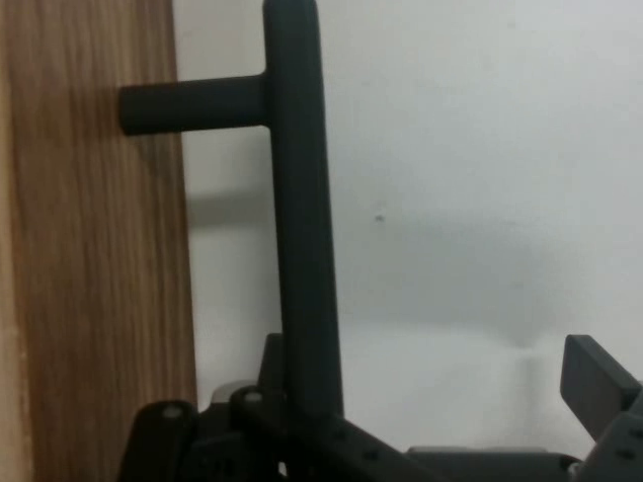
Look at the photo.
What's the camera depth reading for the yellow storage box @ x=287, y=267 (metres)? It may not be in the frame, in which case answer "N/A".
N/A
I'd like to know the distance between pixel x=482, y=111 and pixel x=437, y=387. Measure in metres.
approx. 0.105 m
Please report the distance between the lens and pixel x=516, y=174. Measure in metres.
approx. 0.230 m
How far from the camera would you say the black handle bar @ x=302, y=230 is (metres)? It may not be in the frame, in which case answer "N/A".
approx. 0.125 m
